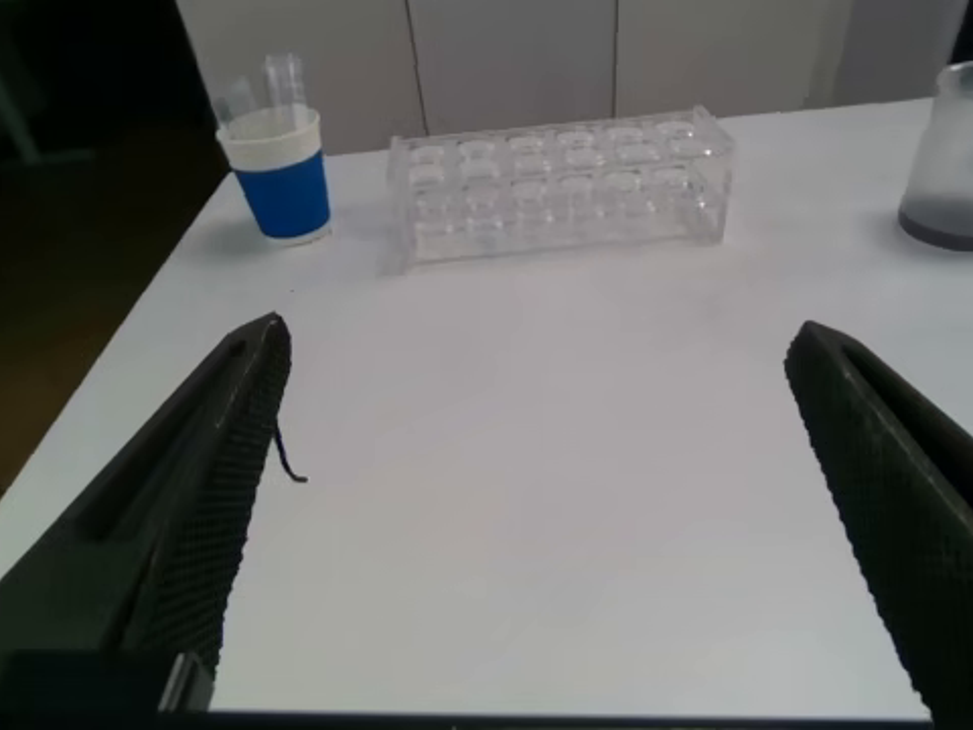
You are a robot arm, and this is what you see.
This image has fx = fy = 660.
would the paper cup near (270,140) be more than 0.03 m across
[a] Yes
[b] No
[a]
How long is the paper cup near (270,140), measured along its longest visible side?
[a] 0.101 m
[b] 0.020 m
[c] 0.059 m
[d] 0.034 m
[a]
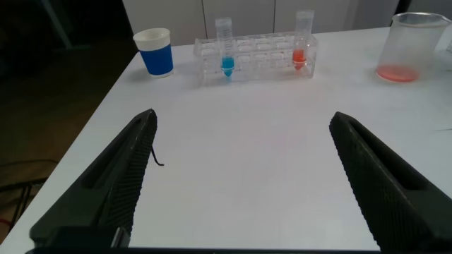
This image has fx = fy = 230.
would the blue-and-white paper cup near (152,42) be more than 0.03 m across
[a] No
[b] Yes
[b]
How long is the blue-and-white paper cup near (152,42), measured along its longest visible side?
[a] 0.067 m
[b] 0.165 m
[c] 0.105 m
[c]
